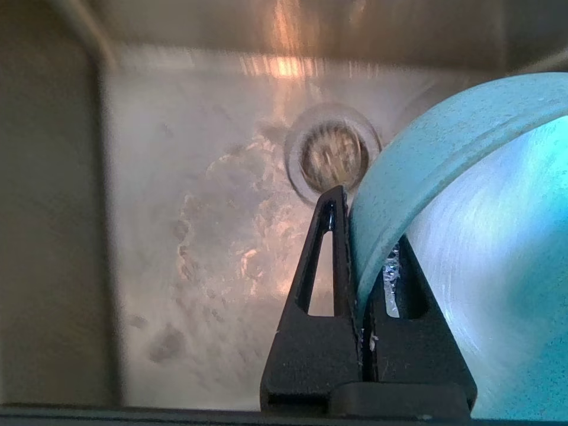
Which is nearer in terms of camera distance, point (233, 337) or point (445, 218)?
point (445, 218)

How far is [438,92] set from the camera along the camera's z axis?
17.81 inches

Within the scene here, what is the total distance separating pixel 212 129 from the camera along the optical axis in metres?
0.394

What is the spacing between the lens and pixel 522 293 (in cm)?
17.0

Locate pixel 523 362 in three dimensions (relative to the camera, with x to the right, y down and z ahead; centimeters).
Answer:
(10.9, 6.8, 16.6)

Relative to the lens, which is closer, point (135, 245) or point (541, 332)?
point (541, 332)

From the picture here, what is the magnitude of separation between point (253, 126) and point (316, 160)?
0.078 meters

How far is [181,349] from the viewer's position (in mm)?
402

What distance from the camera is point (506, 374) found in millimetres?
166

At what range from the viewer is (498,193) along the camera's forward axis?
0.159 m

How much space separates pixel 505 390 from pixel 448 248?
67 mm

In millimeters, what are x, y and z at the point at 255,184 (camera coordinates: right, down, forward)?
(-29, -30, 412)

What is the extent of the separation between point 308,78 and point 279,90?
0.114 feet

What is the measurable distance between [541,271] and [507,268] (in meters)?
0.014

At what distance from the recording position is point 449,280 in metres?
0.173

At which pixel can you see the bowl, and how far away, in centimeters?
(553, 266), 16.5 centimeters

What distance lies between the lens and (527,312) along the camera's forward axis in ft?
0.558
